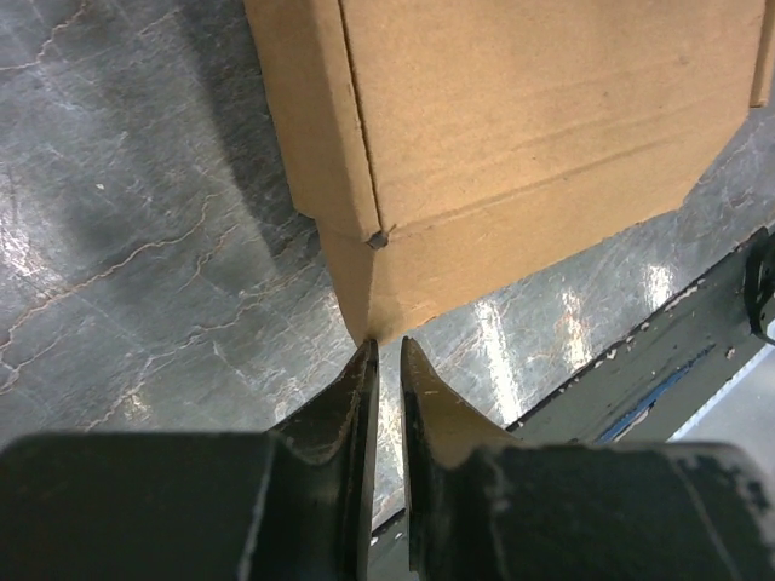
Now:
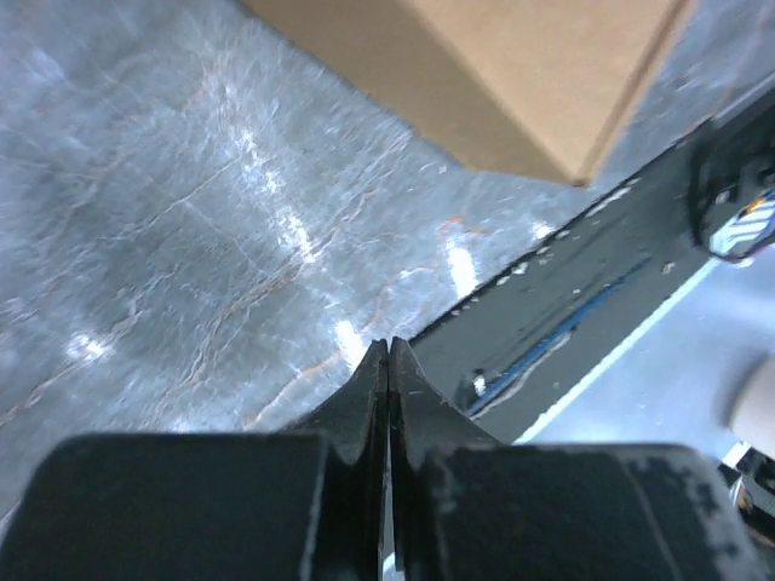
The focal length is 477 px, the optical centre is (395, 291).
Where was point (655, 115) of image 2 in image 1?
[718, 228]
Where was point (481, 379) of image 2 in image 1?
hidden
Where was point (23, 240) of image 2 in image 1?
[308, 337]
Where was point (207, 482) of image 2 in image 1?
on the gripper
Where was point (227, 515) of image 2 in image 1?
on the gripper
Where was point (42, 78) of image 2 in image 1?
hidden
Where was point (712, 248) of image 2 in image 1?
[768, 336]
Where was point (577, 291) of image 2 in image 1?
[654, 372]
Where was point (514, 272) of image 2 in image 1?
[607, 357]
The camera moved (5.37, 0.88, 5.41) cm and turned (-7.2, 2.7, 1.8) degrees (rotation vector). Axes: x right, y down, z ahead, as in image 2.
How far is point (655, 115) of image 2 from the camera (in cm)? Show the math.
Match in image 1: (718, 228)
Lens distortion: small
Corrected for the turn = (718, 228) rotated by (7.2, -2.7, -1.8) degrees = (691, 159)
Parallax in y = 159 − 115 = 44 px
Pixels from centre = 159 − 291 = -132 px
Depth = (focal length × move down − pixels from centre × move ahead) / parallax = (477 × 0.88 − (-132) × 5.41) / 44 = (419.76 − (-714.12)) / 44 = 1133.88 / 44 = 25.8 cm
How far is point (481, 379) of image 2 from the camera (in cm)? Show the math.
Match in image 1: hidden, so can't triangulate
Depth by eye ≈ 24.8 cm
